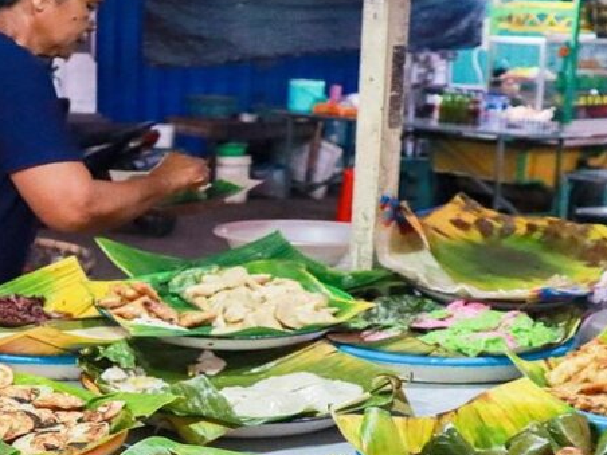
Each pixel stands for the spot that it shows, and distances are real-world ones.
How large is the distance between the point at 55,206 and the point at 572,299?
4.43 ft

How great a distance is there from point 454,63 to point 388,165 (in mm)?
8445

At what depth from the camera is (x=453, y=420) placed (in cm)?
209

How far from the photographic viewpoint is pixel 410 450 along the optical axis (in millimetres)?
1971

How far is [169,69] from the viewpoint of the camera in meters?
11.2

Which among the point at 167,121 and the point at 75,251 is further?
the point at 167,121

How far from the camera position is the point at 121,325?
266 cm

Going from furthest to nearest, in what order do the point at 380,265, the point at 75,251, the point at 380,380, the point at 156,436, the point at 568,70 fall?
the point at 568,70 → the point at 75,251 → the point at 380,265 → the point at 380,380 → the point at 156,436

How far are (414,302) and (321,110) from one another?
27.0 feet

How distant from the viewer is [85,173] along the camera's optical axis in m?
2.89

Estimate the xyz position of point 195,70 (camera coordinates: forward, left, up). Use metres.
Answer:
(11.63, 1.04, 1.50)

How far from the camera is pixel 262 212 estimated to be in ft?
33.9

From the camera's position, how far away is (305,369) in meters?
2.52

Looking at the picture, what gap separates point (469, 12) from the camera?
447 inches

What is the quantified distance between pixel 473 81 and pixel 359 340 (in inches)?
348

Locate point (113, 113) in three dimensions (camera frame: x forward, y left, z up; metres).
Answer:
(11.17, 1.76, 1.07)

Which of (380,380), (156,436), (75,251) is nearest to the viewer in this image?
(156,436)

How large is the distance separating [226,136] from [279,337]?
849 cm

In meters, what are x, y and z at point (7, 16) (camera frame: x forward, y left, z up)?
(3.01, 0.74, 0.54)

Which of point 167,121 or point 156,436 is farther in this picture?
point 167,121

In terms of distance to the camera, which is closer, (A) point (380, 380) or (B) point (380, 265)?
(A) point (380, 380)

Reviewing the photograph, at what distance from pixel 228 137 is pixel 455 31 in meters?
2.26

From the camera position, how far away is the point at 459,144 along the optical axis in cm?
1059
